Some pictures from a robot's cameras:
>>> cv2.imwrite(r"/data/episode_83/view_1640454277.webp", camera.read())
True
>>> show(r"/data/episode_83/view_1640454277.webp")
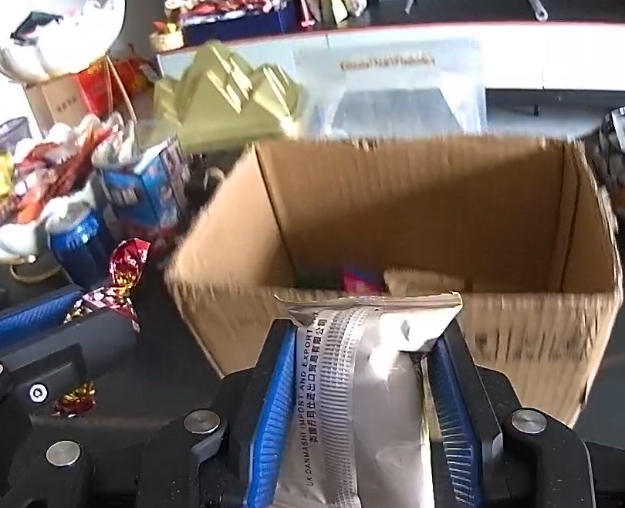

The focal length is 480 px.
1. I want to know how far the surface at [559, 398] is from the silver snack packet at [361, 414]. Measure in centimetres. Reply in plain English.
About 18.7 cm, straight-line.
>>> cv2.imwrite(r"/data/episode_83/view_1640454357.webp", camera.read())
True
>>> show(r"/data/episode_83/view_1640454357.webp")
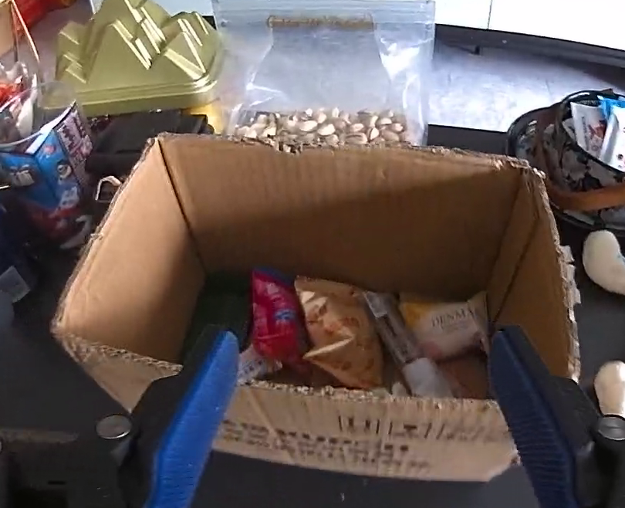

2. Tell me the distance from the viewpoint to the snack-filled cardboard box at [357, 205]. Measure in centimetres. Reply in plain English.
The camera is 29.6 cm from the snack-filled cardboard box at [357, 205].
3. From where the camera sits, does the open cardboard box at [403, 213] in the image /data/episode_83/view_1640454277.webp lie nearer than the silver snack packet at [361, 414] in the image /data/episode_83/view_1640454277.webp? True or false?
false
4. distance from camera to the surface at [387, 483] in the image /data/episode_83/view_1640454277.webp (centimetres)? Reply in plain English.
Roughly 10.1 cm from the viewpoint.
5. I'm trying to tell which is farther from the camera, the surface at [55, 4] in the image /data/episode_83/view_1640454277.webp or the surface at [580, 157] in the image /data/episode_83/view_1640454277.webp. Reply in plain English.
Farther: the surface at [55, 4] in the image /data/episode_83/view_1640454277.webp
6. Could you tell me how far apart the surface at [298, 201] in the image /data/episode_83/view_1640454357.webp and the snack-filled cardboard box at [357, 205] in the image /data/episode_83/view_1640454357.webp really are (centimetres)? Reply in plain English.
It's about 3.8 cm.
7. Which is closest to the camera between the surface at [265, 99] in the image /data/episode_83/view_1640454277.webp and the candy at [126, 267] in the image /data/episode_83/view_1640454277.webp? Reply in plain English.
The candy at [126, 267] in the image /data/episode_83/view_1640454277.webp is closer.
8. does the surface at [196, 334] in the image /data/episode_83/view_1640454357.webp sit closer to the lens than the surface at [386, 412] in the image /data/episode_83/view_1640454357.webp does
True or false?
false
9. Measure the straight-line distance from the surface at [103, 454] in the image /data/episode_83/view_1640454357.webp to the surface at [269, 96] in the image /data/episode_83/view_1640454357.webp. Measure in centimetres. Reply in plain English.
Roughly 41.5 cm in a straight line.
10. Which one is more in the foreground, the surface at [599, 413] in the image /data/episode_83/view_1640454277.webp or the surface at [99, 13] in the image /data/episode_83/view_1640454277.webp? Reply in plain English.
The surface at [599, 413] in the image /data/episode_83/view_1640454277.webp is in front.
